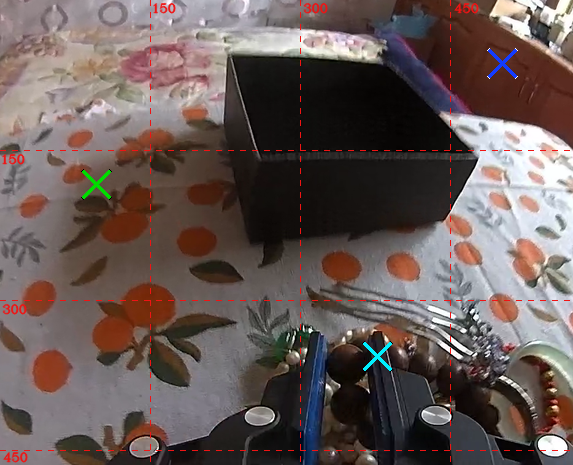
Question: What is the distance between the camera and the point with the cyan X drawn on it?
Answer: 9.5 cm

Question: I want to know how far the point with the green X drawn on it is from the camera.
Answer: 22.1 cm

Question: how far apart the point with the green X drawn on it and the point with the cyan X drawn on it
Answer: 20.4 cm

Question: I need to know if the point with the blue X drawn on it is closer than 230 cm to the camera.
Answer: yes

